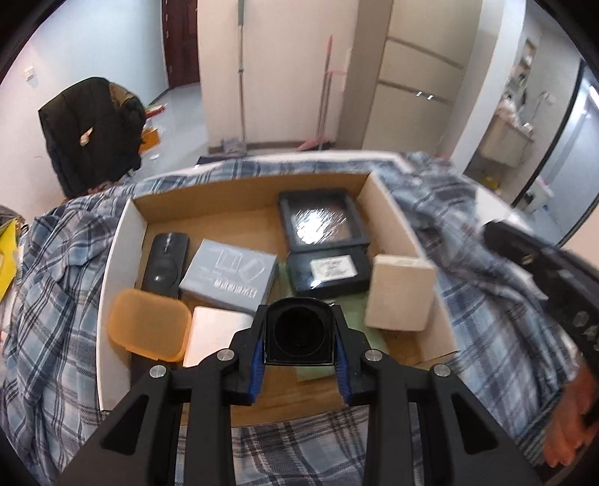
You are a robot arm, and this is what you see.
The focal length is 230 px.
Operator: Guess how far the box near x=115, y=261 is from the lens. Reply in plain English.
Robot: Estimated at 14.0 centimetres.
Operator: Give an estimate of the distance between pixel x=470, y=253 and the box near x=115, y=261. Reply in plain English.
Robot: Close to 32.3 centimetres.
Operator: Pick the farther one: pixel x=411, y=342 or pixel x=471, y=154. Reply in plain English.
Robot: Pixel x=471, y=154 is the farther one.
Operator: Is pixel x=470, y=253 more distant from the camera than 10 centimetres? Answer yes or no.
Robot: yes
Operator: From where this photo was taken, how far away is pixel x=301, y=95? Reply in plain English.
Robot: Around 125.2 centimetres.
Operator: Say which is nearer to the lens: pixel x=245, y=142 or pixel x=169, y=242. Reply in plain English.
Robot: Pixel x=169, y=242 is in front.
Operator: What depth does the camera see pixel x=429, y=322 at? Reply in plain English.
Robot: It's about 14.9 centimetres away.
